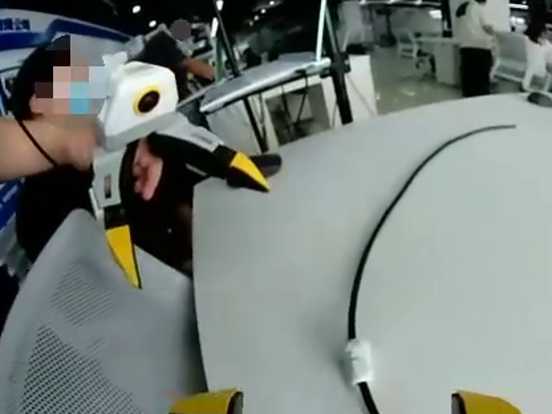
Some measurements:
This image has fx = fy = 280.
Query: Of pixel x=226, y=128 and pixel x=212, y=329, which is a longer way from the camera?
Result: Pixel x=226, y=128 is deeper.
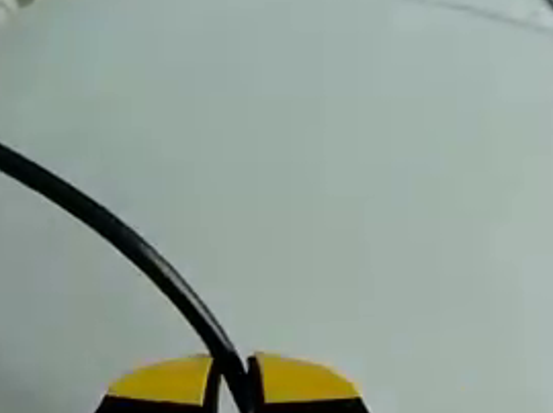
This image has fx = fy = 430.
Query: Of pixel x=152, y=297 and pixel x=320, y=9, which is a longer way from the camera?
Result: Pixel x=320, y=9 is deeper.
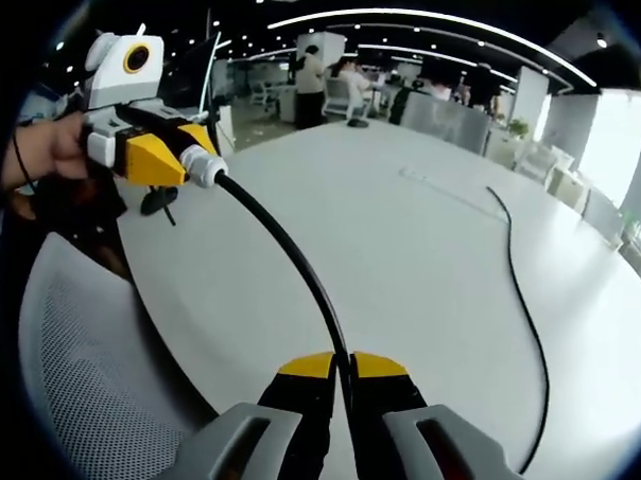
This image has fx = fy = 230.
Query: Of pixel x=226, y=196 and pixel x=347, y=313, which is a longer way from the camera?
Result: Pixel x=226, y=196 is deeper.
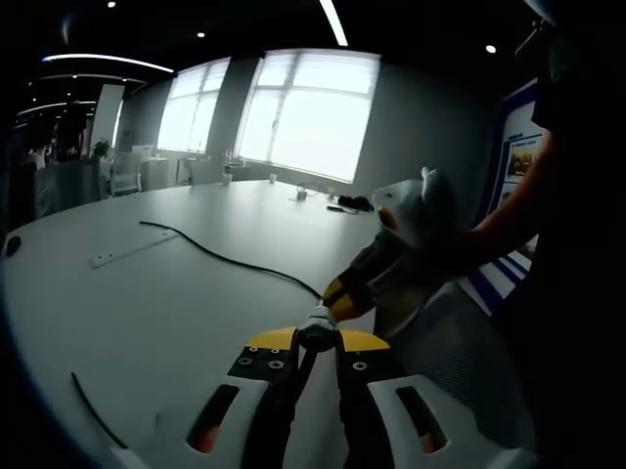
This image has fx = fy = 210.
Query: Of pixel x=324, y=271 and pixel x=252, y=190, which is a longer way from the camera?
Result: Pixel x=252, y=190 is deeper.
